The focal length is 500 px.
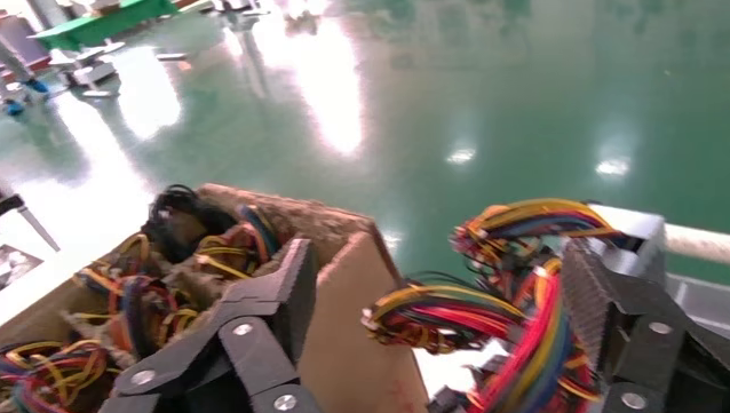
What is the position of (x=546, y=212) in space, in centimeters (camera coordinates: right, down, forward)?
(13.5, 0.4, 36.2)

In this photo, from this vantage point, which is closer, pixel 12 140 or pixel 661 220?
pixel 661 220

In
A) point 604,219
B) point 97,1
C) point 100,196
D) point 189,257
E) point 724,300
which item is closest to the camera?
point 604,219

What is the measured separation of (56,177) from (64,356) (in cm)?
331.4

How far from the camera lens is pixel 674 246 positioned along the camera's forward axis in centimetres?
48.4

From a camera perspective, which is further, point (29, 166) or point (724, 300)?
point (29, 166)

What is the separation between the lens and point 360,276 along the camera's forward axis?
42.1 centimetres

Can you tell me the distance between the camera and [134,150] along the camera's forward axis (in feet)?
10.827

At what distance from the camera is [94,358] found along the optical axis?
42.4 centimetres

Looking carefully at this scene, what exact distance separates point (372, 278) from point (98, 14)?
5.180 m

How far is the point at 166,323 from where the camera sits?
1.437 ft

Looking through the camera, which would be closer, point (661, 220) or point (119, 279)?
point (661, 220)

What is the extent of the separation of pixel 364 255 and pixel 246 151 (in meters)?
2.568

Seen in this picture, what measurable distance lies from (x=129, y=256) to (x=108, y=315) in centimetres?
6.4

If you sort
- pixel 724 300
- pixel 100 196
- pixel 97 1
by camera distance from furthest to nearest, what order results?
pixel 97 1 > pixel 100 196 > pixel 724 300

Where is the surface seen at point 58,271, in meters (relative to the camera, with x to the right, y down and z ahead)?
(-0.621, 0.135, 1.057)

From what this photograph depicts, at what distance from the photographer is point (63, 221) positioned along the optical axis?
2.734 metres

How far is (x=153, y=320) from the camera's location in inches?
17.56

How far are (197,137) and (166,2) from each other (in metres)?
2.575

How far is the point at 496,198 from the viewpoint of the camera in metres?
1.923

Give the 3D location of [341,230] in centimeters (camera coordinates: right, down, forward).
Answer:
(-2.0, 2.3, 46.3)

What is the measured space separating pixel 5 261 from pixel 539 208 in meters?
1.934

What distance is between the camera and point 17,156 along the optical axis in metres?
3.804
